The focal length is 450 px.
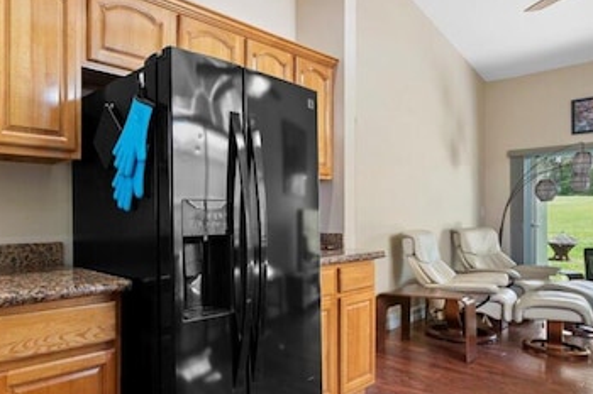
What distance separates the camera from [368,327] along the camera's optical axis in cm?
297

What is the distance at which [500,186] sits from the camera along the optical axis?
270 inches

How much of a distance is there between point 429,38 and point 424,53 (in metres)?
0.25

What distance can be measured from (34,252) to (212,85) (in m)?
1.17

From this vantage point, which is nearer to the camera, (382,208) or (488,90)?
(382,208)

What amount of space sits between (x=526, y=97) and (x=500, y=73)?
46 centimetres

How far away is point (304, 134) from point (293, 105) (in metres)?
0.14

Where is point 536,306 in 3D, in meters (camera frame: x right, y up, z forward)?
(1.92, -0.93, 4.22)

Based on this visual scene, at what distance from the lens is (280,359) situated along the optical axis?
1960 mm

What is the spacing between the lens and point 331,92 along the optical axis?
3391 millimetres

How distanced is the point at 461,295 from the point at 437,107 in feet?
8.24

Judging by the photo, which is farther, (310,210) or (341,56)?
(341,56)

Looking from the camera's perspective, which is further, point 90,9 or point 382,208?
point 382,208

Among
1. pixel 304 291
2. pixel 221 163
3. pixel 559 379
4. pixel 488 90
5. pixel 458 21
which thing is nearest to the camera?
pixel 221 163

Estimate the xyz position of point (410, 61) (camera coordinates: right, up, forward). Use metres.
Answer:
(1.16, 1.45, 5.31)

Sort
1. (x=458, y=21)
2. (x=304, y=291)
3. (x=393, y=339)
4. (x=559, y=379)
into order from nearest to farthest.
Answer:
(x=304, y=291) < (x=559, y=379) < (x=393, y=339) < (x=458, y=21)

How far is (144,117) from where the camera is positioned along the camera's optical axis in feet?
5.11

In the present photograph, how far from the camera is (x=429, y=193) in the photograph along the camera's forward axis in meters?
5.64

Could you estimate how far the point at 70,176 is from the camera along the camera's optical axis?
2.12 meters

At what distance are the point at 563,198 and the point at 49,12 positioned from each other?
6417 millimetres

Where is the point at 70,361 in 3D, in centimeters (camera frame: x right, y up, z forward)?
(-79, -58, 144)

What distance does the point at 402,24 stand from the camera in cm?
517

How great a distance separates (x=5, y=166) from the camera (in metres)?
1.90
